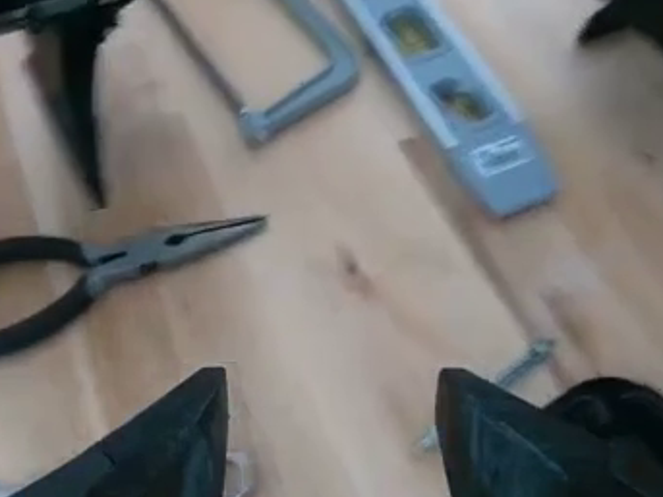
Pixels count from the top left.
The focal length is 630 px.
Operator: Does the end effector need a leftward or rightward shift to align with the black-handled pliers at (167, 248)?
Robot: Pretty sure it's left.
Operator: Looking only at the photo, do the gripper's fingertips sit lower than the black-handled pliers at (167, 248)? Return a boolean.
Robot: True.
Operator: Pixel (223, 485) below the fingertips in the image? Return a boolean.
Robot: True.
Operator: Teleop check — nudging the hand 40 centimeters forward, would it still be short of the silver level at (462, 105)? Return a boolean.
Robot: False
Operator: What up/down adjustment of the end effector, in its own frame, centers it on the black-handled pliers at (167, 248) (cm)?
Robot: Shift 3 centimeters down.
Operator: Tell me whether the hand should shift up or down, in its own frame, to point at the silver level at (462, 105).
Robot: Move the gripper up.
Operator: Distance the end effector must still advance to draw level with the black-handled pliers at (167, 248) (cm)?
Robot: It's 17 centimeters.
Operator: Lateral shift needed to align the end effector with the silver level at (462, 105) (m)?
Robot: Around 0.08 meters to the right.
